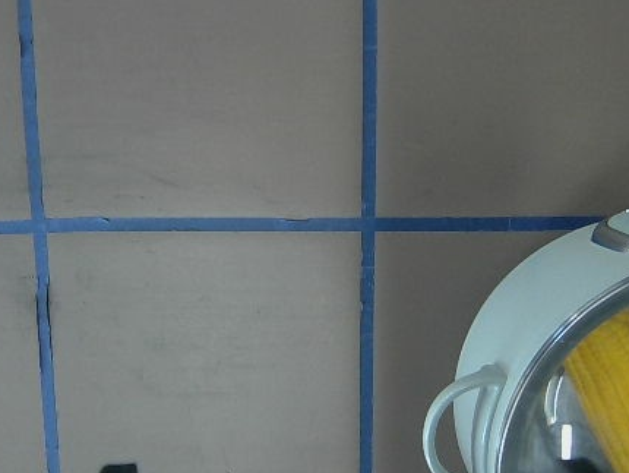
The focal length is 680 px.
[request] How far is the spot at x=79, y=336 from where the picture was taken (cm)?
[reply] 49.8cm
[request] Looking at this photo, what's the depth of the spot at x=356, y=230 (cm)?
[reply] 47.8cm
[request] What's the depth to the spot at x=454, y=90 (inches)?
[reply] 18.1in
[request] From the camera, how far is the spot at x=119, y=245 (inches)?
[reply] 19.1in
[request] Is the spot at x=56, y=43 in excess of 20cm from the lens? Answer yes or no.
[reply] Yes
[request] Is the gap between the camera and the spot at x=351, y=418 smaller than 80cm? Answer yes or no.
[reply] Yes
